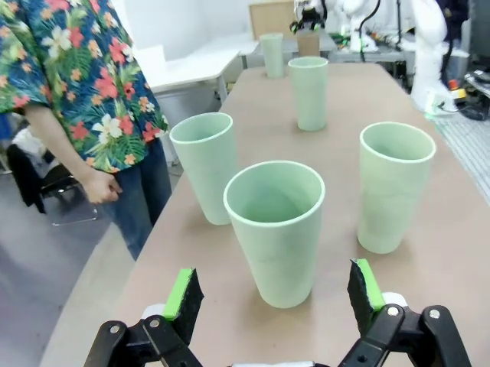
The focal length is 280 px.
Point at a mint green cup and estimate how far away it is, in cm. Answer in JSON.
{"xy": [272, 199], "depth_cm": 29.8}
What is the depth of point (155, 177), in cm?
97.9
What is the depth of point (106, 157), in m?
0.704
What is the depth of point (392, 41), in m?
1.998
